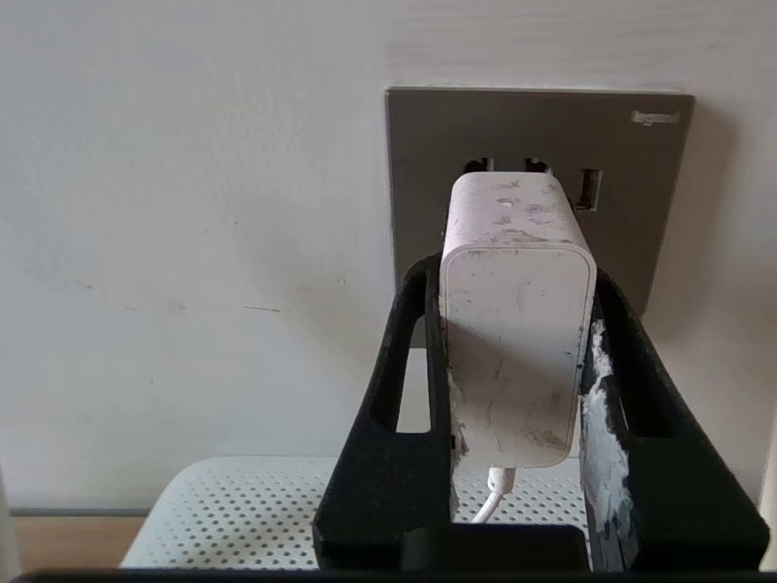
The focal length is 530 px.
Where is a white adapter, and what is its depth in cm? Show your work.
Pixel: (518, 324)
Endpoints: (442, 318), (587, 322)
Size in pixels = √((587 − 442)² + (322 − 318)²) = 145 px
True size ≈ 2.7 cm
Distance from the camera = focal length × true size ÷ size in pixels = 530 × 2.7 ÷ 145 = 9.9 cm
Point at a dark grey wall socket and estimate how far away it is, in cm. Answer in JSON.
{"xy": [639, 203], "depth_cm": 16.0}
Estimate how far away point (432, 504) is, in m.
0.069
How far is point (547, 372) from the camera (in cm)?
10.3
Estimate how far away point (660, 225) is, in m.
0.164
